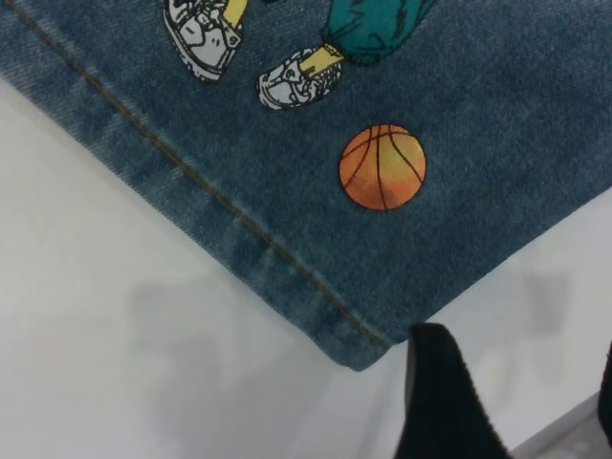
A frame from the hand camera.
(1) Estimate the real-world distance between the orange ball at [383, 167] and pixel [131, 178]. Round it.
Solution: About 8 centimetres
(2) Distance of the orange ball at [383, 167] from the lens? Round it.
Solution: About 19 centimetres
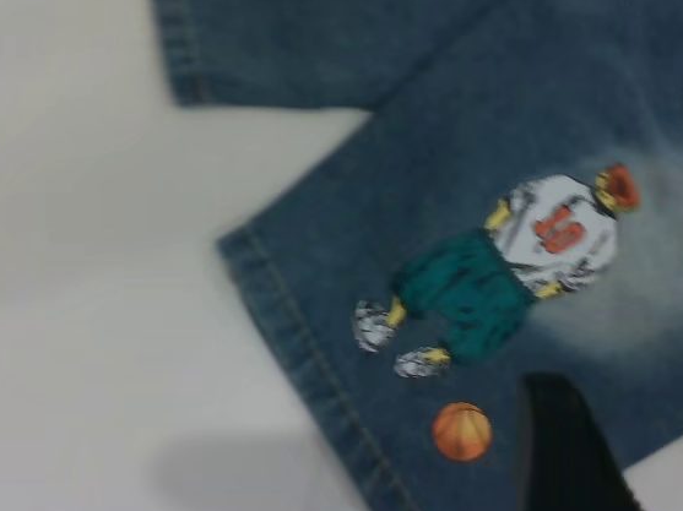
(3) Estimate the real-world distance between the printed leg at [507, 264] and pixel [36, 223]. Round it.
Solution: About 24 centimetres
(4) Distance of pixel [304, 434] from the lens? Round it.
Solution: About 36 centimetres
